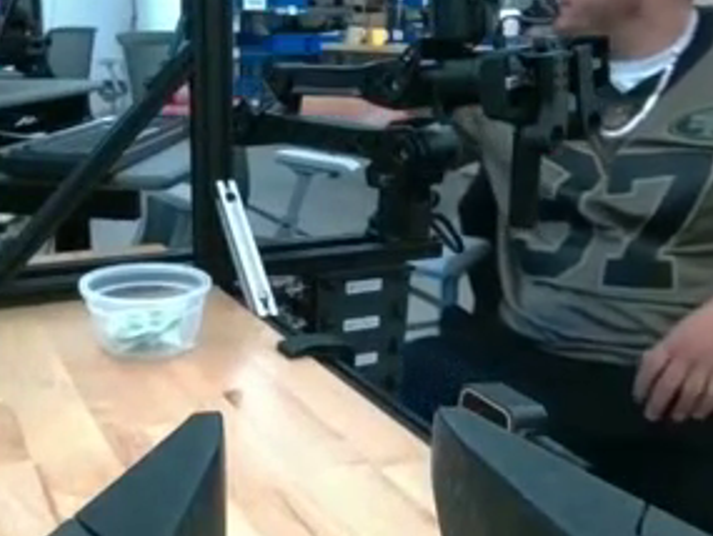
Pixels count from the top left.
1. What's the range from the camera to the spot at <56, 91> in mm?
Approx. 1360mm
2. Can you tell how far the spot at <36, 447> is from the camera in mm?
Approx. 478mm
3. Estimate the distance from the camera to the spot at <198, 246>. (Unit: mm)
Approx. 806mm
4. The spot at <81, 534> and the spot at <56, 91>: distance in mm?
Approx. 1424mm
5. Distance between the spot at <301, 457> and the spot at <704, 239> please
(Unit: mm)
Approx. 576mm
